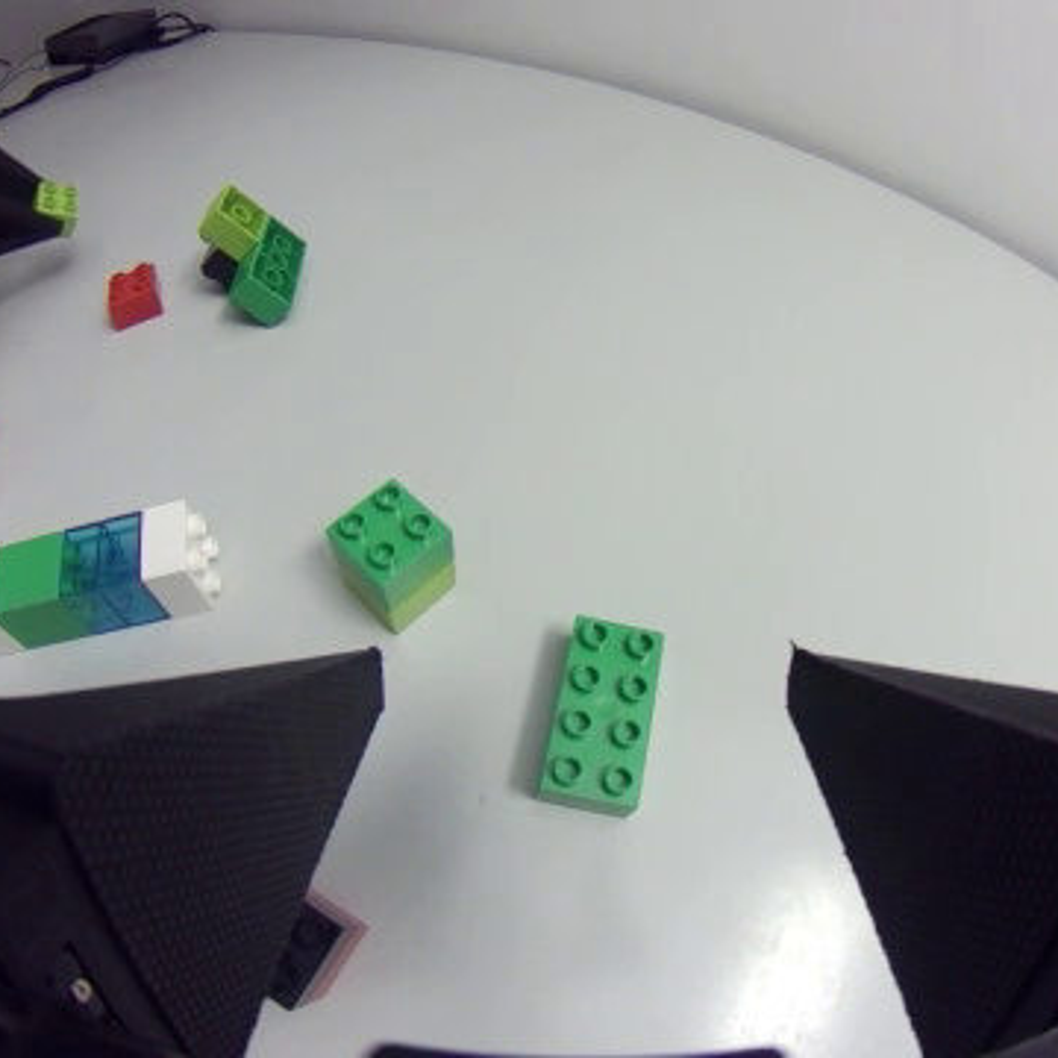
3D distance between the lime-green brick at (395, 553) and the green eight-stud brick at (598, 709):
8.2 cm
the green eight-stud brick at (598, 709) physical width:
3.1 cm
the green eight-stud brick at (598, 709) distance from viewpoint:
20.8 cm
